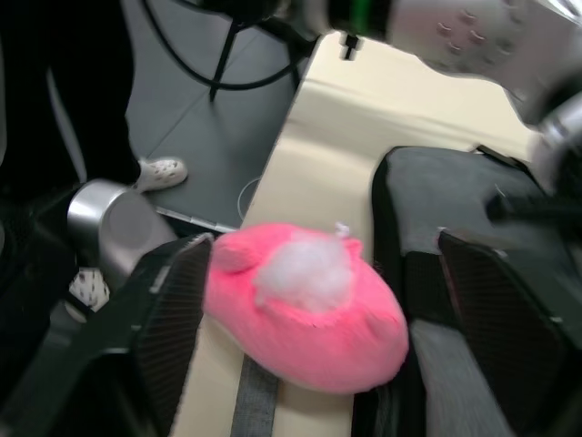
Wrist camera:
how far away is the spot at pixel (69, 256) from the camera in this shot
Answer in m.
Approximately 0.328 meters.
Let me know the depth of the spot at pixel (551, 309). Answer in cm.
Approximately 6.1 centimeters.
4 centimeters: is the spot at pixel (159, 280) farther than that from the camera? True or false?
True.
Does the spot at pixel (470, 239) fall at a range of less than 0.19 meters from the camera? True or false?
True.
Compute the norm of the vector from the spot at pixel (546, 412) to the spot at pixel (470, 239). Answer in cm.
Approximately 3.9 centimeters.
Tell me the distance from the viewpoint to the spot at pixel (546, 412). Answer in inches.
Approximately 2.4 inches.
